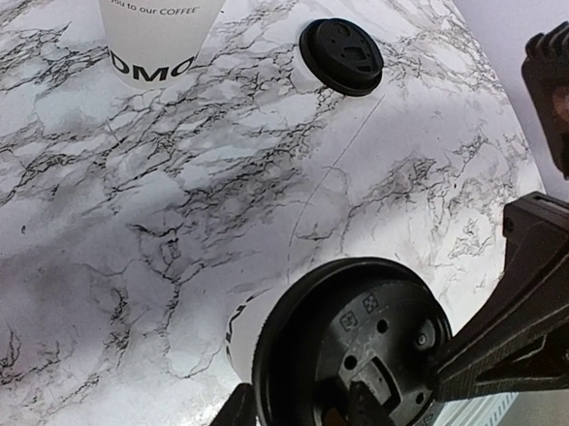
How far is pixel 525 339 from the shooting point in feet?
0.272

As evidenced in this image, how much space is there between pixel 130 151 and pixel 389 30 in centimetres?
32.1

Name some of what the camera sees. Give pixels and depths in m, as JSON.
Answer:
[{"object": "black lid", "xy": [370, 346], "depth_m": 0.099}]

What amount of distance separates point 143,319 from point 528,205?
0.218 metres

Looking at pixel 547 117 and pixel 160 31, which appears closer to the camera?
pixel 547 117

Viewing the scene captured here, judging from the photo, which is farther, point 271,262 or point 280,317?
point 271,262

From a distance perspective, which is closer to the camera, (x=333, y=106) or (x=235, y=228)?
(x=235, y=228)

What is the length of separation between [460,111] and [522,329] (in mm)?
357

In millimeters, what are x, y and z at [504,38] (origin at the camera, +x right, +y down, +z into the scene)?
(405, -333, 456)

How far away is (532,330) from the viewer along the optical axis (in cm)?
8.1

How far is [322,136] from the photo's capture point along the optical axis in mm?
261

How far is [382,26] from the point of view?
335 millimetres

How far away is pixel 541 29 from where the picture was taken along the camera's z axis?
1.284 ft

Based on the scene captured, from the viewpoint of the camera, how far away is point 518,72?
46.5 centimetres

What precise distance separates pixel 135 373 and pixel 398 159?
0.276 meters

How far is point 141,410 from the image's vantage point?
0.164 meters

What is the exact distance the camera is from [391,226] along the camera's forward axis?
0.270m

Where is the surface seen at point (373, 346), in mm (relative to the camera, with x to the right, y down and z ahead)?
(30, 44, 100)
